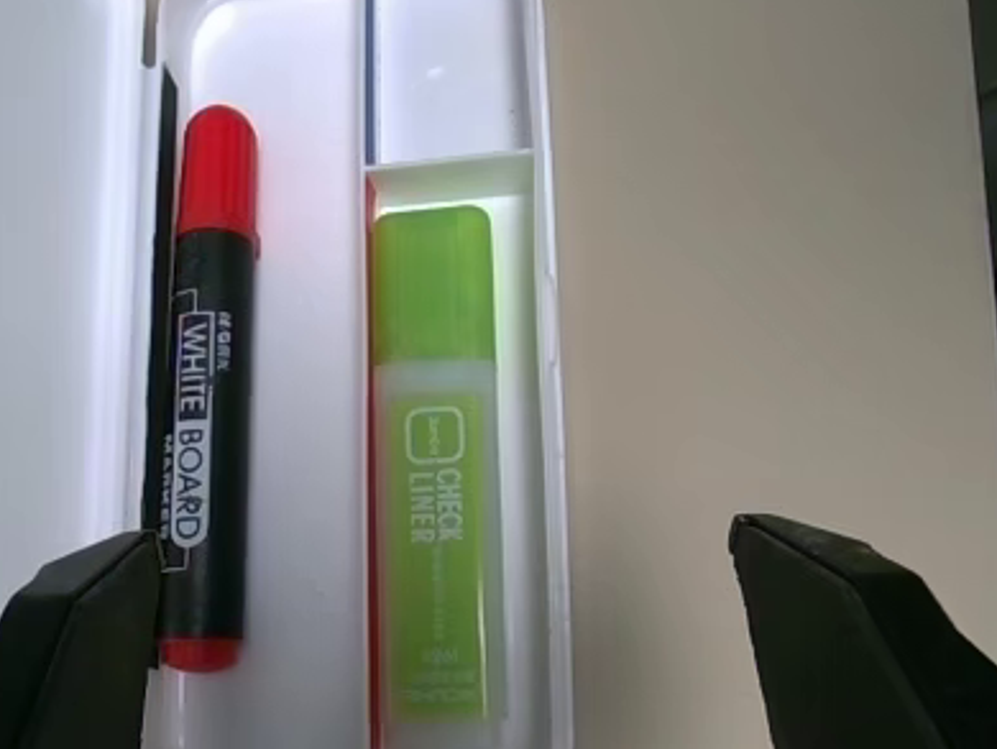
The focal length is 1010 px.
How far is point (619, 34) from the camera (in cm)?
22.7
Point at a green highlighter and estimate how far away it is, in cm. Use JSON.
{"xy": [435, 264], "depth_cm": 21.1}
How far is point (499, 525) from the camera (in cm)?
20.4
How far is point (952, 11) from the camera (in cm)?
21.5
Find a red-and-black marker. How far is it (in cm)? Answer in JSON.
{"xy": [208, 423], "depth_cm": 20.7}
